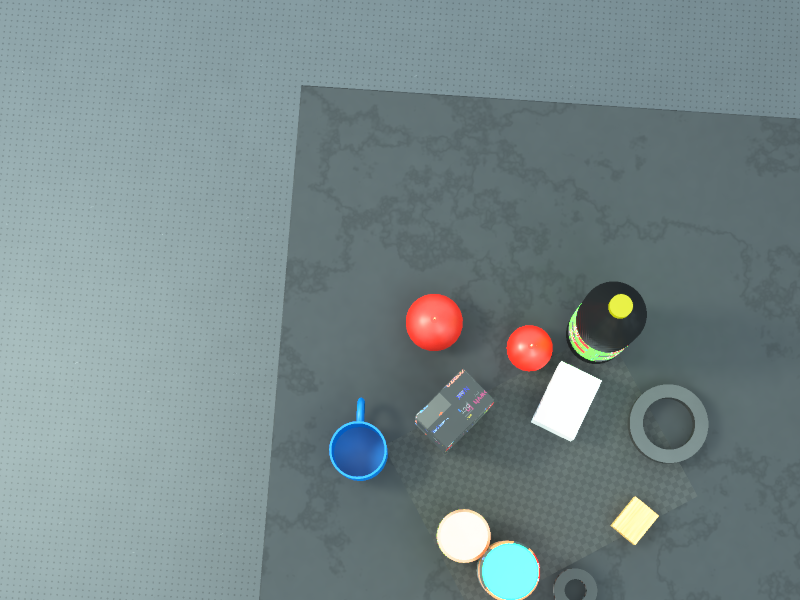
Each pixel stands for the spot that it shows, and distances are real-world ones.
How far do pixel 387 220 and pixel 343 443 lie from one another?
340 millimetres

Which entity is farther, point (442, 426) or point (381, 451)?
point (381, 451)

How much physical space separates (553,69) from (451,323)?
90.9cm

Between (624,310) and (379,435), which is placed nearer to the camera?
(624,310)

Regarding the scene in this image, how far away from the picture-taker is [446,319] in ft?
7.85

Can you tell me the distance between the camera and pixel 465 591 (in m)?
2.41

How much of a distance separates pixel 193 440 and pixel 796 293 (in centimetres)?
116.1

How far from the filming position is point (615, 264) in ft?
8.13

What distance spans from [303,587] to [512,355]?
453 millimetres

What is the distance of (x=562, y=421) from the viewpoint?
2389mm

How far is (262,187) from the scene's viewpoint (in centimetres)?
311.7

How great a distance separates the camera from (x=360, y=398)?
94.20 inches

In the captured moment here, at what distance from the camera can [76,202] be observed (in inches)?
122.68

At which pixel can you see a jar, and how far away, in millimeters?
(508, 570), 2286 millimeters

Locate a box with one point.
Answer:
[453,411]

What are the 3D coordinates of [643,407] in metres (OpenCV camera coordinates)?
(0.355, 0.157, 2.423)

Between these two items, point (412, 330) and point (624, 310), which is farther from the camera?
point (412, 330)

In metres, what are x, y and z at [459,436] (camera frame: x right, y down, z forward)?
(0.083, 0.190, 2.309)

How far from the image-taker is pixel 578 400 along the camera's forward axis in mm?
2393
